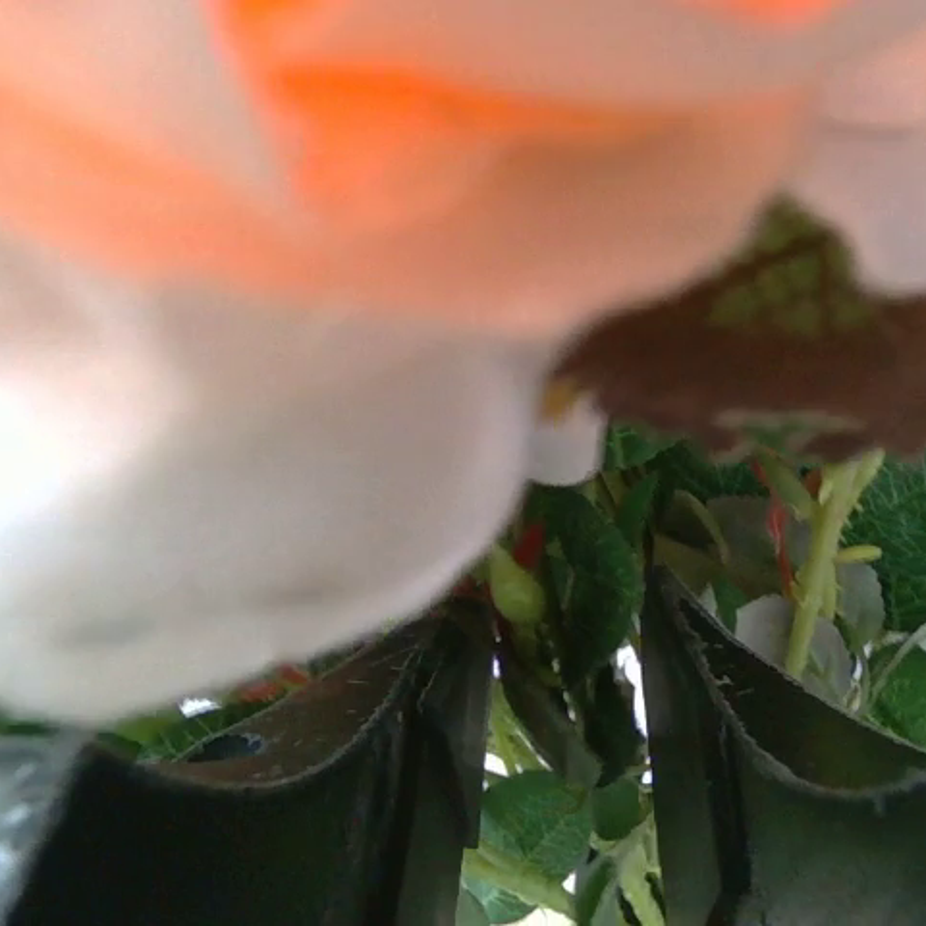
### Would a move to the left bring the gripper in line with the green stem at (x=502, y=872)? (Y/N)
Y

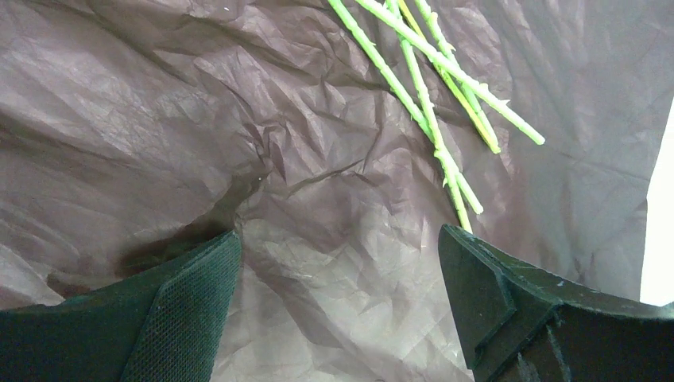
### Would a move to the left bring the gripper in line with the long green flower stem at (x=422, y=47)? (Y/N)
N

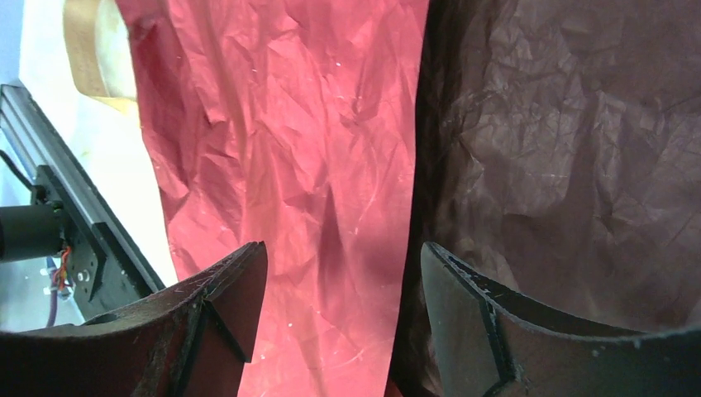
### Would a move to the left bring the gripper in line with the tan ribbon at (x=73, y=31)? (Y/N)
Y

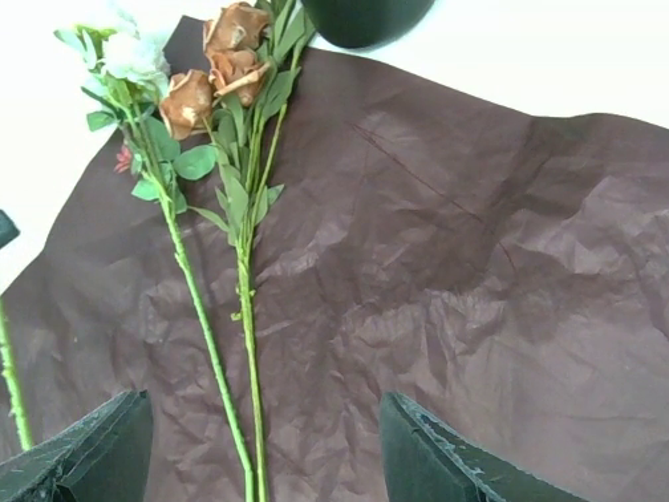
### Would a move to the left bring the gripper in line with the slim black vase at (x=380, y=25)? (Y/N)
N

